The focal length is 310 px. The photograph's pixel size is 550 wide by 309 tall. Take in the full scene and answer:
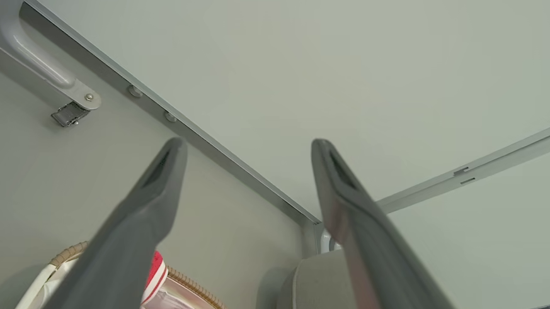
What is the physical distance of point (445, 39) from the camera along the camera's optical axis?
0.560 meters

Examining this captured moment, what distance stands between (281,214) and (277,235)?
7.8cm

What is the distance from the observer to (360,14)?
0.527m

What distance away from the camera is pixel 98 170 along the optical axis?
1.808 feet

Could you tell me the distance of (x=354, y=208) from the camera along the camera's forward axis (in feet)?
0.260

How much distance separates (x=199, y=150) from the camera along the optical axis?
2.648ft

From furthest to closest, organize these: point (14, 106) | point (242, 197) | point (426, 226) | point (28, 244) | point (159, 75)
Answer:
point (426, 226) > point (242, 197) > point (159, 75) > point (14, 106) > point (28, 244)

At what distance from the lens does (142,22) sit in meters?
0.534

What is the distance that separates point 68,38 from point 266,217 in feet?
2.225

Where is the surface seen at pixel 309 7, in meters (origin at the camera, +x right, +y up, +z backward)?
(0.061, 0.253, -0.517)

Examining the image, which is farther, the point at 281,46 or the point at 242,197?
the point at 242,197

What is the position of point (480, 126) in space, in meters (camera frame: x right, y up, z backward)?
(0.445, 0.063, -0.705)

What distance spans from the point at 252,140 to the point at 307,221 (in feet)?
1.470

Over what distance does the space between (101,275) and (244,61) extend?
1.878ft

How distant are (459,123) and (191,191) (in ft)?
2.015

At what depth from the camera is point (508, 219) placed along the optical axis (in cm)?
94.1

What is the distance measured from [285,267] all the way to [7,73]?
0.777 meters

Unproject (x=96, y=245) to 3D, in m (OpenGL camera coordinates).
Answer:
(-0.039, -0.020, -0.065)

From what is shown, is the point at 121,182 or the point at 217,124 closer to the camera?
the point at 121,182

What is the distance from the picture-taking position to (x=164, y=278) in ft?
1.343

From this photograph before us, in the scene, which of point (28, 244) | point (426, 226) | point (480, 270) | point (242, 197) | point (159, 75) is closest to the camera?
point (28, 244)

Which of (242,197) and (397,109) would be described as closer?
(397,109)

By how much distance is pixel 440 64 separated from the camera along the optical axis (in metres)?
0.596
